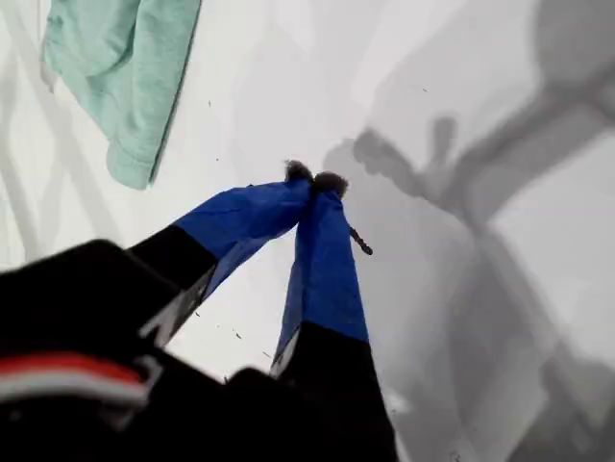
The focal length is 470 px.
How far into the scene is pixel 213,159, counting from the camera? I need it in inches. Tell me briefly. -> Pixel 213,159 lies at roughly 8.8 in from the camera.
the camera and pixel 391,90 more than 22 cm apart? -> no
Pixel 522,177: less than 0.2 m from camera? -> yes
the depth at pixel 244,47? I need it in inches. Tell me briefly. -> Measured from the camera, pixel 244,47 is 7.7 in away.
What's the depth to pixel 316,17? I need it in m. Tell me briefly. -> In this image, the depth of pixel 316,17 is roughly 0.168 m.
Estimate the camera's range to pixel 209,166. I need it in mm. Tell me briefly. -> The distance from the camera to pixel 209,166 is 228 mm.
